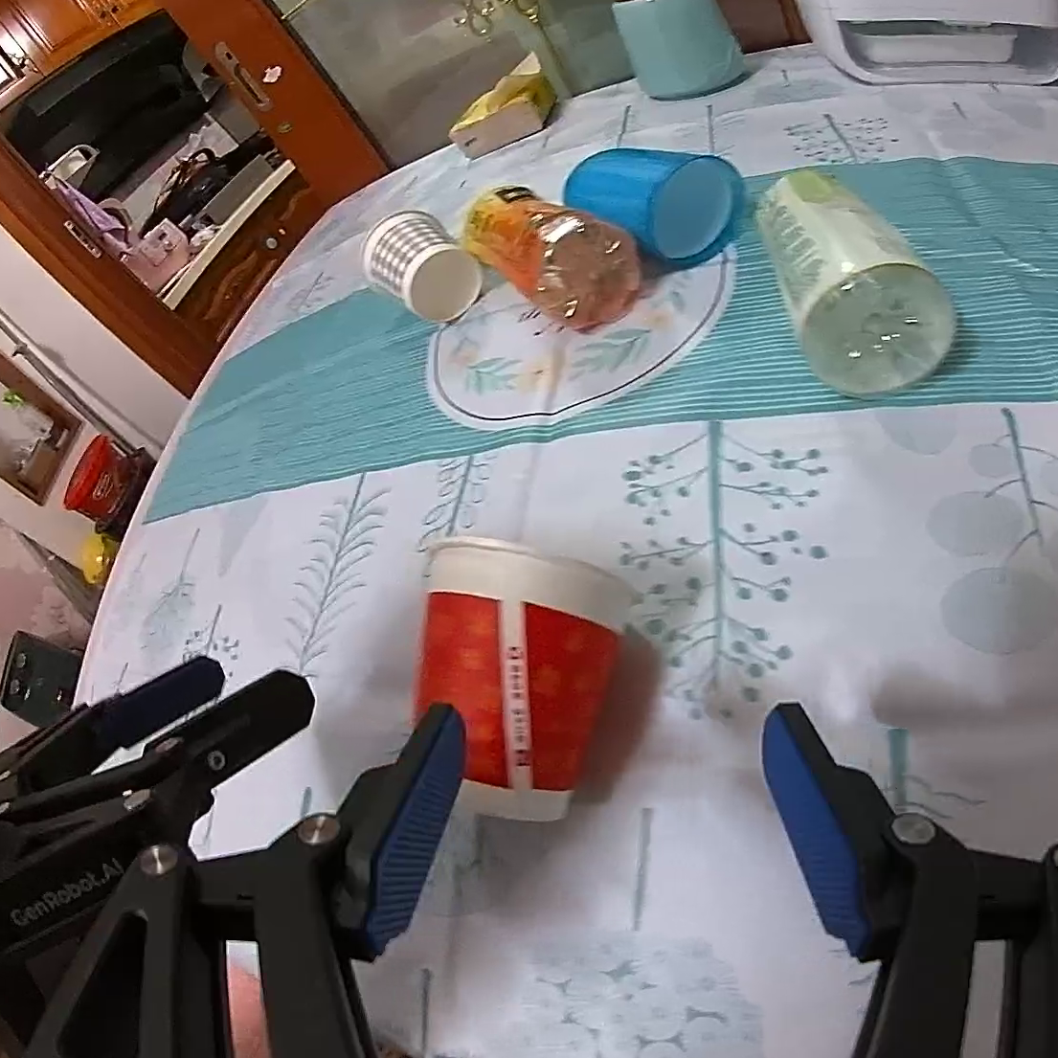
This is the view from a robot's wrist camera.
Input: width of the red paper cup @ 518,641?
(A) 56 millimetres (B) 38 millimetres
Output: (A) 56 millimetres
